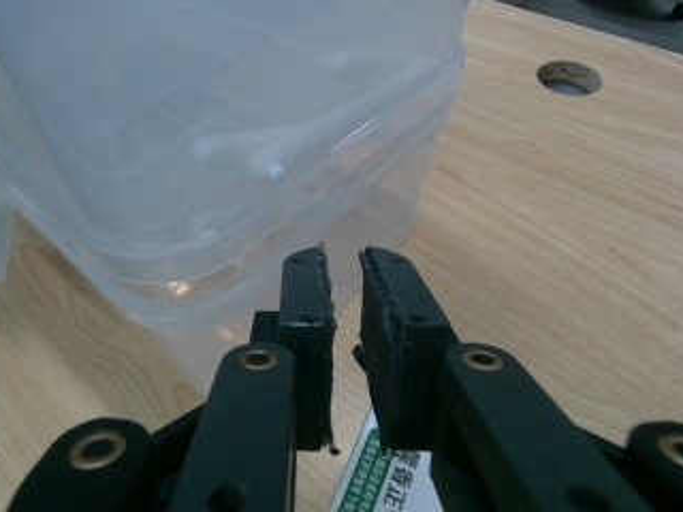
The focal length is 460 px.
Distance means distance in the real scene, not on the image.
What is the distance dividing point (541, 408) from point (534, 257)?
0.24 metres

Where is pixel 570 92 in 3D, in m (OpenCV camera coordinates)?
(0.181, -0.129, 0.381)

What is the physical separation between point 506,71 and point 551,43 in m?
0.06

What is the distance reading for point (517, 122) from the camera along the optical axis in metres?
0.36

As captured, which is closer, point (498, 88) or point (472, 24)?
point (498, 88)

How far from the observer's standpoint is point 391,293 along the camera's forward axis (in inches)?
3.52

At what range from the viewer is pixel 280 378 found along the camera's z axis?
6.7cm

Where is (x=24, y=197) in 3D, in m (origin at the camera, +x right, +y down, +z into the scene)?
(-0.138, -0.026, 0.190)

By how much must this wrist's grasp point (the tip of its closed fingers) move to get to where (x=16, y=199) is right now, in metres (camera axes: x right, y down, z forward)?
(-0.144, -0.034, 0.080)

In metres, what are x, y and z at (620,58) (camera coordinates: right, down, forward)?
(0.234, -0.167, 0.410)

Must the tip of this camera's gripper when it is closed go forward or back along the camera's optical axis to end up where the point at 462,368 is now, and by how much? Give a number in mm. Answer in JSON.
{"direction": "back", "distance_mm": 41}

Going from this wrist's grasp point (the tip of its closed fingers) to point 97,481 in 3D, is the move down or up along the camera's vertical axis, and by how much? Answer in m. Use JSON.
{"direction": "down", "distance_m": 0.017}

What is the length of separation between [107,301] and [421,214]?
0.656ft

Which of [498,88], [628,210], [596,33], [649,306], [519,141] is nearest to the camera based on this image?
[649,306]

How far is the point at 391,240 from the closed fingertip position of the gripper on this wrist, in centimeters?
16.4

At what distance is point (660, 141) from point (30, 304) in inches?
17.02

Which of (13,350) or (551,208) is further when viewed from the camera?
(551,208)

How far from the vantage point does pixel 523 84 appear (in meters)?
0.39

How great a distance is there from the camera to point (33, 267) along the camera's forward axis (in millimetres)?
275

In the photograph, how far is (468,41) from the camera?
42.9 cm

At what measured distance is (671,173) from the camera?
0.33 metres

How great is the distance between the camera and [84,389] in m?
0.23

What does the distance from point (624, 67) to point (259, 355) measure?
44.5 centimetres

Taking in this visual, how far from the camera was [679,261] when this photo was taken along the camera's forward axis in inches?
11.13

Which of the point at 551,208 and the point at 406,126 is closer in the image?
the point at 406,126

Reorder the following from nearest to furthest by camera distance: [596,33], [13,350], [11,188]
[11,188] → [13,350] → [596,33]

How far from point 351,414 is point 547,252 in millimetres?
154
